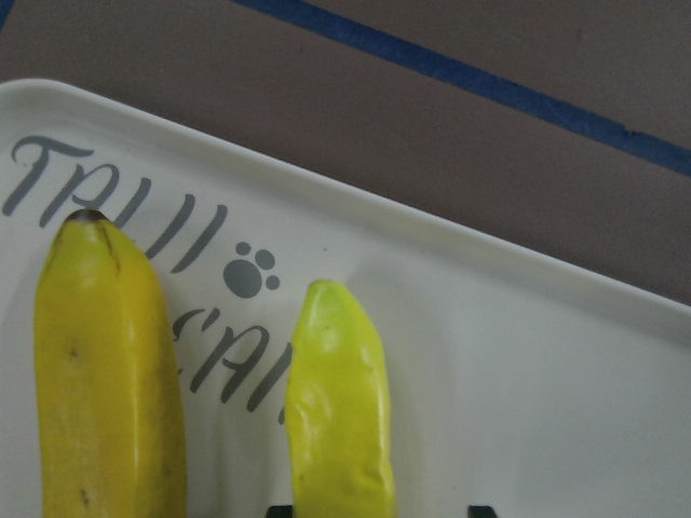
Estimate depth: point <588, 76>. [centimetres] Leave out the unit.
18.9
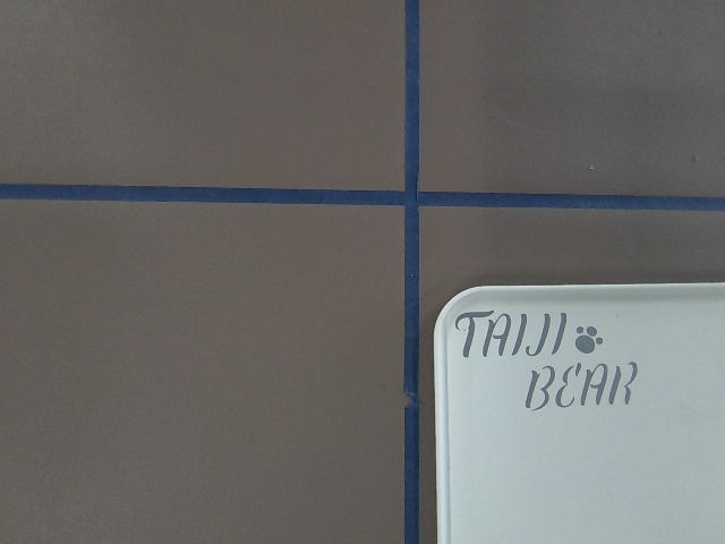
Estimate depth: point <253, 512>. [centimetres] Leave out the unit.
34.4
